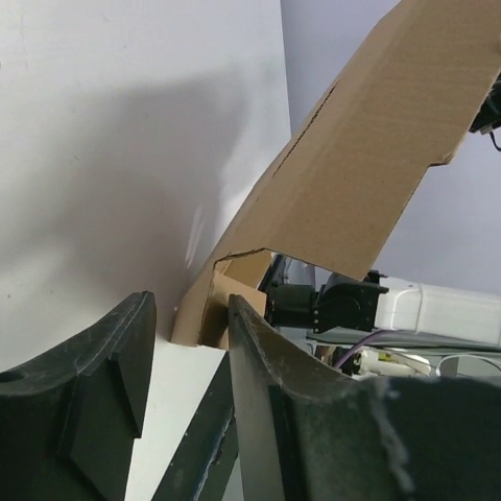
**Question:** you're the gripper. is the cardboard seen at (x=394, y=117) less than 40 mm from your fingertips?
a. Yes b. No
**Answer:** b.

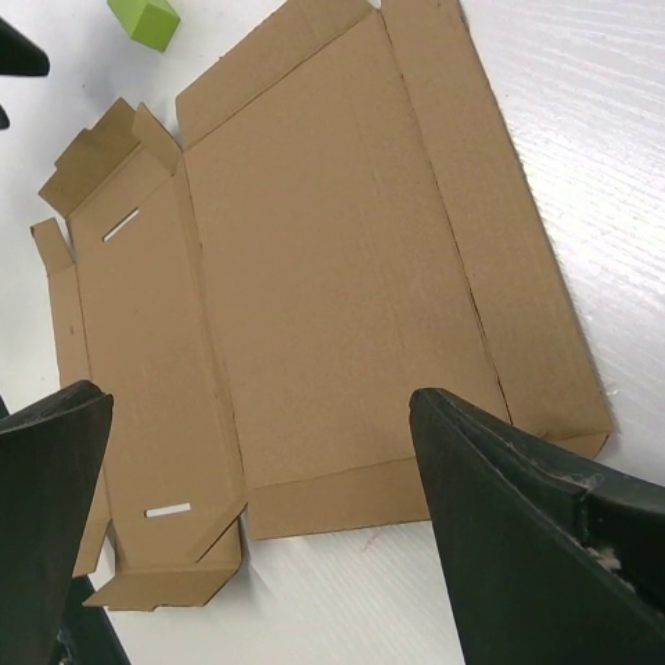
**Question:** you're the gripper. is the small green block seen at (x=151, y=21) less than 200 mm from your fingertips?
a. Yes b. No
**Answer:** b.

